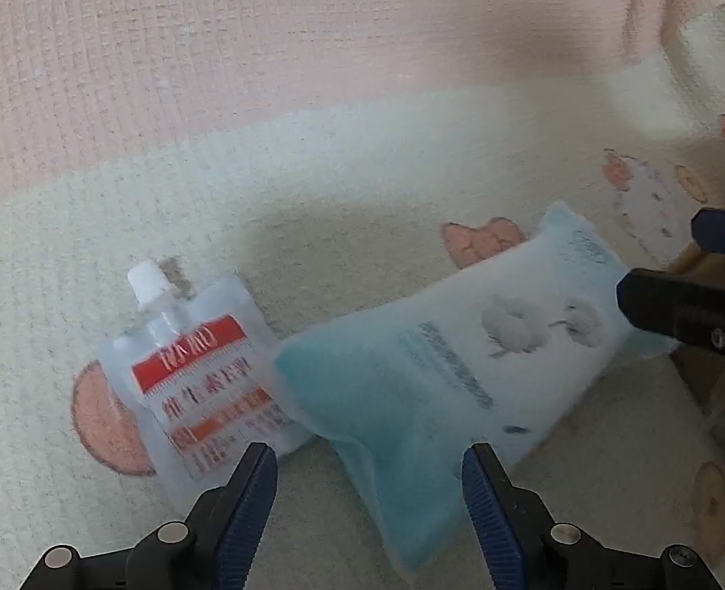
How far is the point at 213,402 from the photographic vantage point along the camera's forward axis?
0.156 meters

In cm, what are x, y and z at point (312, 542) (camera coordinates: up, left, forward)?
(-9.2, 2.0, 13.6)

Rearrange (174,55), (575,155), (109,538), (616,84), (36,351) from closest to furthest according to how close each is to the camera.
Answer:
(109,538), (36,351), (174,55), (575,155), (616,84)

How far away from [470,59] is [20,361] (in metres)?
0.398

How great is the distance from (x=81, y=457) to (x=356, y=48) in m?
0.316

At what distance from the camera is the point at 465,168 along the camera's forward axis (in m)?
0.261

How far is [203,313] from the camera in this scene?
17.6cm

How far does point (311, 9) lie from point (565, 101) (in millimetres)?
256

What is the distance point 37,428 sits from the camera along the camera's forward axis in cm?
13.4

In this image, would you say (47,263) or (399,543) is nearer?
(399,543)

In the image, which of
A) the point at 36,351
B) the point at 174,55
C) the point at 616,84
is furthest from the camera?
the point at 616,84

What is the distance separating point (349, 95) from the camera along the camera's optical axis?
0.275 meters

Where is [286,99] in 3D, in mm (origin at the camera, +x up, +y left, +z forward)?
(135, 53, 262)

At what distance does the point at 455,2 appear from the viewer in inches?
12.01

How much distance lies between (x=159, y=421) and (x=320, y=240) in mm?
115

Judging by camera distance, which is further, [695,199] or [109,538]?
[695,199]

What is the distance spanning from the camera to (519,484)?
16.1 cm

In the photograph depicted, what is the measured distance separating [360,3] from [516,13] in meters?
0.172

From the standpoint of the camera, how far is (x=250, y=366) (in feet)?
0.548

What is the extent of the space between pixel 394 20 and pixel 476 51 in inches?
3.45

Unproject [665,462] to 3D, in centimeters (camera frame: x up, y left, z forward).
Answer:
(-9.0, -17.4, 17.7)

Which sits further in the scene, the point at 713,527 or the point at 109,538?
the point at 713,527

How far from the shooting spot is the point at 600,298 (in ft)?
0.579
